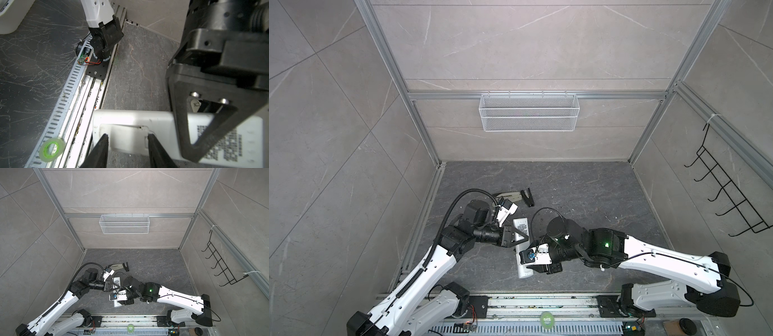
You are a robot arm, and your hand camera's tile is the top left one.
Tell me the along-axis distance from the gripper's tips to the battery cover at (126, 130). 0.5 inches
